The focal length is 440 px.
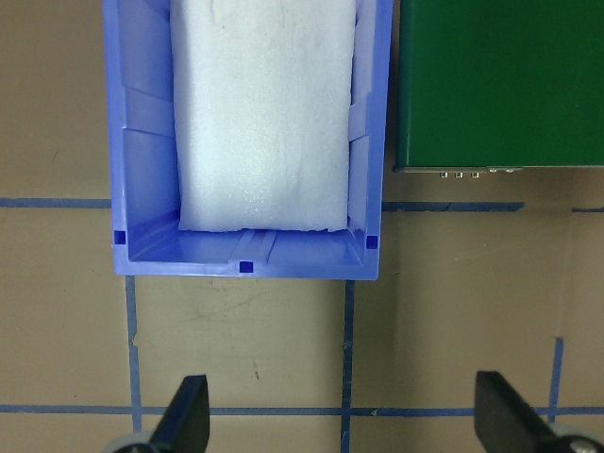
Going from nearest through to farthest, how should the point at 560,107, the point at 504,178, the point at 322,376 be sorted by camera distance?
the point at 560,107, the point at 504,178, the point at 322,376

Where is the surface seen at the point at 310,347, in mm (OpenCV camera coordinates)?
(6, 134, 490)

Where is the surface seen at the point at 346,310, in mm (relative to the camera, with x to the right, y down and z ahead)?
(47, 90, 484)

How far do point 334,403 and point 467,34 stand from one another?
401mm

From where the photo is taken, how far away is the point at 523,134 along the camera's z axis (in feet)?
1.256

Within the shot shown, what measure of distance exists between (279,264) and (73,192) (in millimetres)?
265

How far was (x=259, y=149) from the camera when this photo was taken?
1.382 ft

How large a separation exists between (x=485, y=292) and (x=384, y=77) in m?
0.285

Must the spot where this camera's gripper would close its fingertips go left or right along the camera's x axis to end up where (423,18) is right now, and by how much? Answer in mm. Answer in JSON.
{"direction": "right", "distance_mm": 87}

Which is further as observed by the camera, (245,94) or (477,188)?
(477,188)

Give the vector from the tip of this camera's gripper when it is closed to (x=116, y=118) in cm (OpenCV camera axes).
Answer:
(-14.8, -13.7, 15.5)

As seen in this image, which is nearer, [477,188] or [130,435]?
[477,188]

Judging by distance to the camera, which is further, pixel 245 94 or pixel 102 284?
pixel 102 284

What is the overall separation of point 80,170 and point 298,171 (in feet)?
0.752

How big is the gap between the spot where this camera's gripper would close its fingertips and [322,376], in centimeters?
35.3

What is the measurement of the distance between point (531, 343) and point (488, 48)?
0.323m

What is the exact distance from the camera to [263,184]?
427 mm

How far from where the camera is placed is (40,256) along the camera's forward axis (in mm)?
469

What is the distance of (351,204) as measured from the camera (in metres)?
0.414

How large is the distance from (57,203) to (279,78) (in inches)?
10.55

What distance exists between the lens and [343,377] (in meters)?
0.496

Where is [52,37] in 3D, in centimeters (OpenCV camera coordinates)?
(-25.1, -19.0, 43.4)

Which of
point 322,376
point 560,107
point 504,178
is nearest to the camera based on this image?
point 560,107

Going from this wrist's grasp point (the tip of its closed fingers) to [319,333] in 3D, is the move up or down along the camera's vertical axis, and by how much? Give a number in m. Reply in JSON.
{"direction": "down", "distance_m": 0.060}

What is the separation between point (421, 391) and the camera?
0.500m

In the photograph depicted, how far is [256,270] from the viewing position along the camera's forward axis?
1.087 ft

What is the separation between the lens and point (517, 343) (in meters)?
0.493
